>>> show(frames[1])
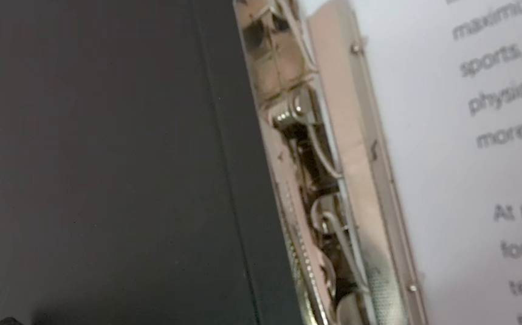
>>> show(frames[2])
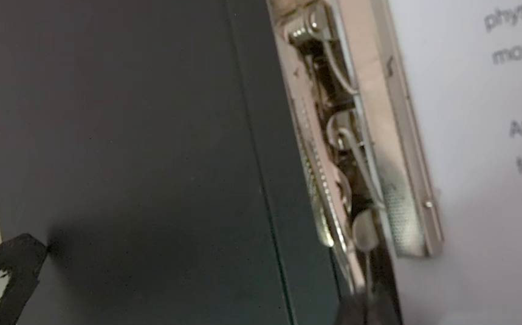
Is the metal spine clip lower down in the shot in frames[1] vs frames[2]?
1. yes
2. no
1. yes

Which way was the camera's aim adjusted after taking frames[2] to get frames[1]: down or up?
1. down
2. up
2. up

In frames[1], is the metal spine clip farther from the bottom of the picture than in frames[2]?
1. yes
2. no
2. no

